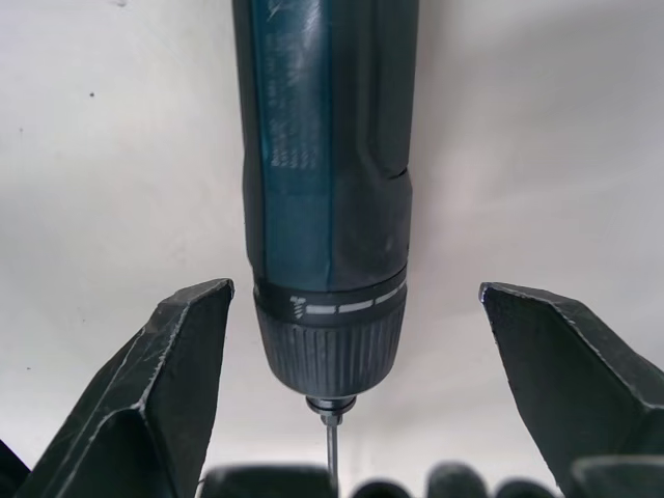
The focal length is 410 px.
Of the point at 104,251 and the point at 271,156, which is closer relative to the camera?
the point at 271,156

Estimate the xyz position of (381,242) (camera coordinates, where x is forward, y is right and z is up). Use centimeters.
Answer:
(8.7, 1.1, 0.1)

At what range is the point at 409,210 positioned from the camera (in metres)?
0.091

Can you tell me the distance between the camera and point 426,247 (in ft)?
0.345

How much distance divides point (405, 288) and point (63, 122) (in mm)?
92

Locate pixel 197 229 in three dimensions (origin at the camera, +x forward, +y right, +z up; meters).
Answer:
(0.109, -0.036, 0.005)

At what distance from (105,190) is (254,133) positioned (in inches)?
2.05

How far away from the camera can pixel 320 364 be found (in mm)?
94

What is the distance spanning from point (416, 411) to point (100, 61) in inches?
4.60

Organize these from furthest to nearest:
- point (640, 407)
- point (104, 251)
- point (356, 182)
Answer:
1. point (104, 251)
2. point (356, 182)
3. point (640, 407)

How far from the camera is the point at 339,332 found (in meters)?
0.091

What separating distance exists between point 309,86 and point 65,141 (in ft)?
0.224

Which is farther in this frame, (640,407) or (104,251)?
(104,251)

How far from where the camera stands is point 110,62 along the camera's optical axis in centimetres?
9.1

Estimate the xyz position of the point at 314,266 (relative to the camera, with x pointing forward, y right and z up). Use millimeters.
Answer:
(84, -3, -4)

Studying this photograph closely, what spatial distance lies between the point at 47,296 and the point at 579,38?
0.154 meters

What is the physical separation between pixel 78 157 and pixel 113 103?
0.018 meters

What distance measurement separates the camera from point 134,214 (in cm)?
10.8

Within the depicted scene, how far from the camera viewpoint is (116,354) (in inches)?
2.60

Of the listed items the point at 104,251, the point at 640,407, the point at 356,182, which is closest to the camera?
the point at 640,407

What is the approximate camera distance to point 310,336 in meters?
0.091

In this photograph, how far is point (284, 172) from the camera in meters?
0.078
